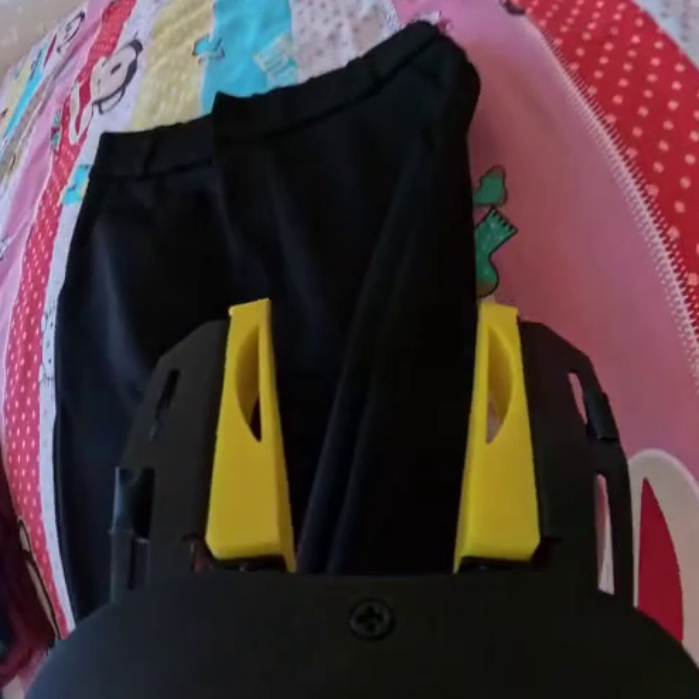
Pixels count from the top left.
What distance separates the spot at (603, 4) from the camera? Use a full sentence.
Relative to the camera, the spot at (603, 4) sits at a depth of 19.0 cm.

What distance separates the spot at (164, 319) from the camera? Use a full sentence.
Relative to the camera, the spot at (164, 319) sits at a depth of 24.2 cm.

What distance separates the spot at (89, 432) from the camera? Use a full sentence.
Relative to the camera, the spot at (89, 432) sits at a depth of 26.5 cm.

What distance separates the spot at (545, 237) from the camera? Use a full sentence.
Relative to the camera, the spot at (545, 237) sits at a depth of 18.9 cm.

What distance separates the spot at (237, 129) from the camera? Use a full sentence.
Relative to the camera, the spot at (237, 129) sits at a depth of 24.7 cm.

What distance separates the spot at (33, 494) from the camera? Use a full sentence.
Relative to the camera, the spot at (33, 494) sits at a depth of 29.4 cm.

